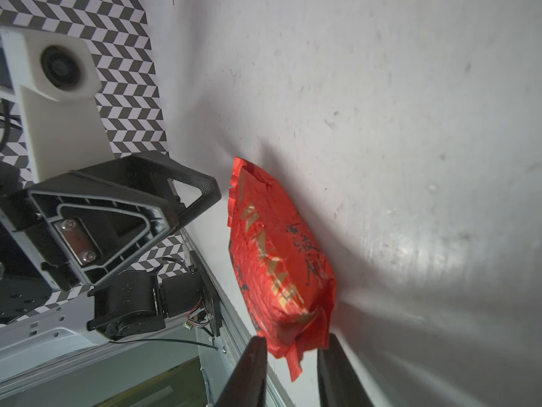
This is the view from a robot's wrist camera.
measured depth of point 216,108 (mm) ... 176
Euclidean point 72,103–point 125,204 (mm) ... 82
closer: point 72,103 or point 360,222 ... point 360,222
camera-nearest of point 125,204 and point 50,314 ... point 125,204
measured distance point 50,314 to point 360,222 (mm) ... 409
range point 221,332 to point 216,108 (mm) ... 269
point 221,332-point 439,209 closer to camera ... point 439,209
